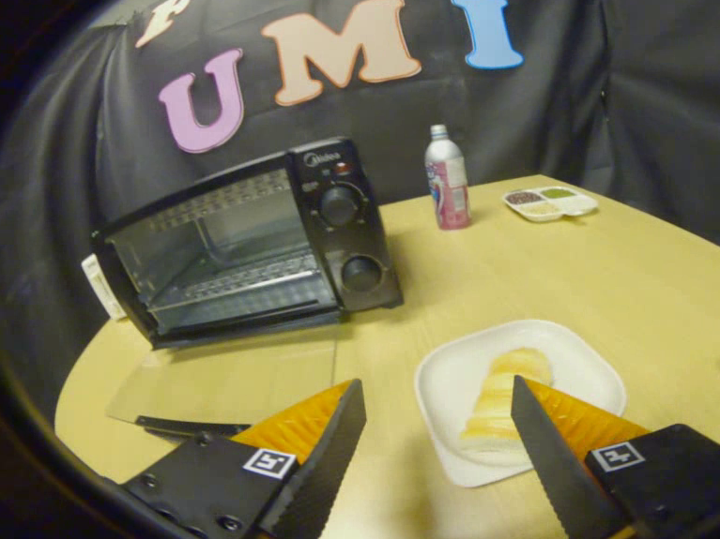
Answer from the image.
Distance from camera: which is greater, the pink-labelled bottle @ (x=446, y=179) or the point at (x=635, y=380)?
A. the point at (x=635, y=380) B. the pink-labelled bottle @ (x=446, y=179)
B
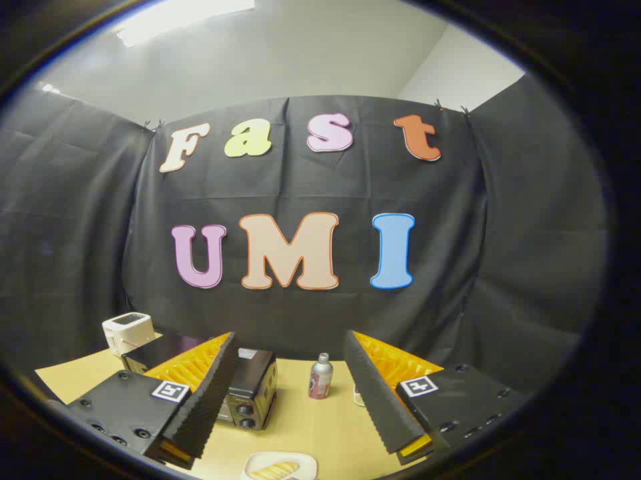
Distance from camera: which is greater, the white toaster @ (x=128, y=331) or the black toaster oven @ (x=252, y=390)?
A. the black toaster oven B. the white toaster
B
